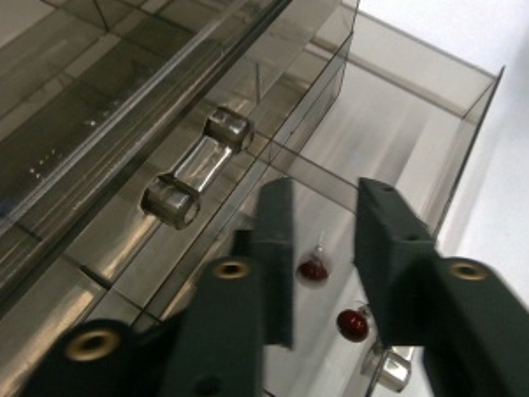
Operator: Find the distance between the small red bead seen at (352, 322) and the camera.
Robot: 11.2 cm
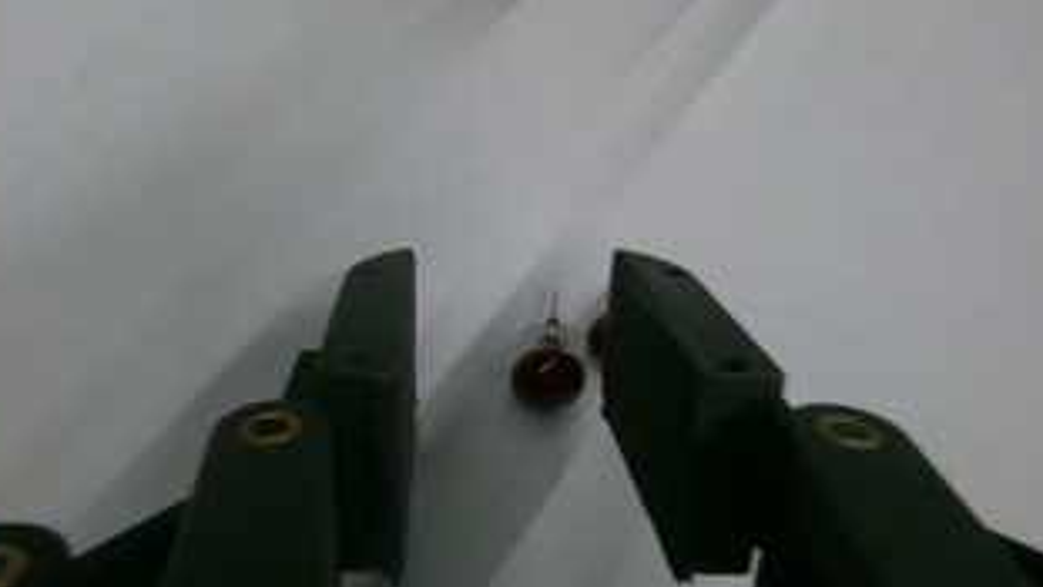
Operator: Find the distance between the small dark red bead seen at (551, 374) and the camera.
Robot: 12.0 cm
